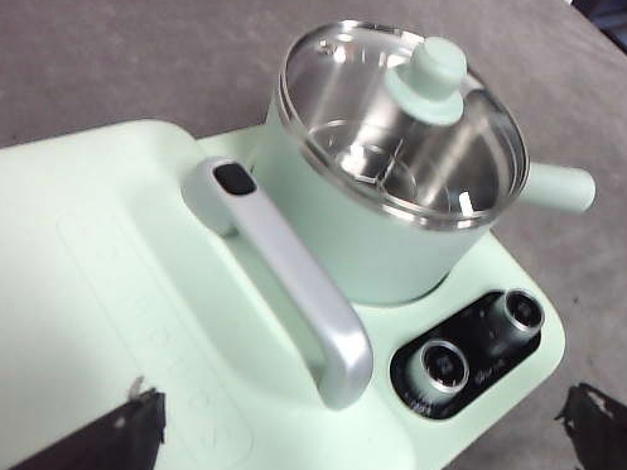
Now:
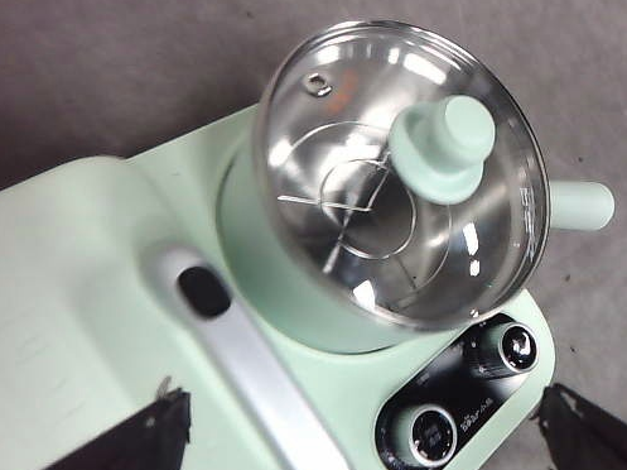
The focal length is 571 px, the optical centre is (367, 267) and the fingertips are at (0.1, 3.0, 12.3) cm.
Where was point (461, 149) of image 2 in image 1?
[440, 67]
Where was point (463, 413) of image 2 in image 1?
[476, 368]
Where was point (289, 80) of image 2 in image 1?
[303, 49]
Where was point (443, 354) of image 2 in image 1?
[454, 317]
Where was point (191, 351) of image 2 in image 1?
[221, 250]
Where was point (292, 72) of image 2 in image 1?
[304, 46]
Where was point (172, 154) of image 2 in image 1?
[211, 143]
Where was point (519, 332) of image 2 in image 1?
[523, 298]
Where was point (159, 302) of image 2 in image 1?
[198, 212]
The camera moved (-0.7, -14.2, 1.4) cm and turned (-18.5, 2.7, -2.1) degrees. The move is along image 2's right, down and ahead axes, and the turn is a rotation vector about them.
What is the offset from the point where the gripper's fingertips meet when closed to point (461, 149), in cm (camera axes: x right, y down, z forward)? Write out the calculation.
Same point in image 1: (440, 67)
Lens distortion: small
Without the rotation = (440, 67) rotated by (18.5, -2.7, 2.1) degrees = (436, -171)
Shift in y = -171 - 149 = -320 px
Pixels from centre = -171 - 267 = -438 px
Depth = (focal length × move down - pixels from centre × move ahead) / shift = (571 × (-14.2) - (-438) × 1.4) / (-320) = (-8108.2 - (-613.2)) / (-320) = -7495 / (-320) = 23.4 cm
Right of the camera = (x - centre x) × depth / focal length = (461 - 367) × 23.4 / 571 = 3.9 cm
Down from the camera = (y - centre y) × depth / focal length = (149 - 267) × 23.4 / 571 = -4.8 cm
Offset = (right, down, depth) - fingertips = (3.9, -4.8, 23.4) - (0.1, 3.0, 12.3) = (3.8, -7.8, 11.1) cm
Is that point where the fingertips would close? no
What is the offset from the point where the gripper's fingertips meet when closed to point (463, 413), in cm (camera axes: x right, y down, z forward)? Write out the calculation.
Same point in image 1: (476, 368)
Lens distortion: small
Without the rotation = (476, 368) rotated by (18.5, -2.7, 2.1) degrees = (447, 185)
Shift in y = 185 - 413 = -228 px
Pixels from centre = 185 - 267 = -82 px
Depth = (focal length × move down - pixels from centre × move ahead) / shift = (571 × (-14.2) - (-82) × 1.4) / (-228) = (-8108.2 - (-114.8)) / (-228) = -7993.4 / (-228) = 35.1 cm
Right of the camera = (x - centre x) × depth / focal length = (463 - 367) × 35.1 / 571 = 5.9 cm
Down from the camera = (y - centre y) × depth / focal length = (413 - 267) × 35.1 / 571 = 9.0 cm
Offset = (right, down, depth) - fingertips = (5.9, 9.0, 35.1) - (0.1, 3.0, 12.3) = (5.8, 6.0, 22.8) cm
Is that point where the fingertips would close? no
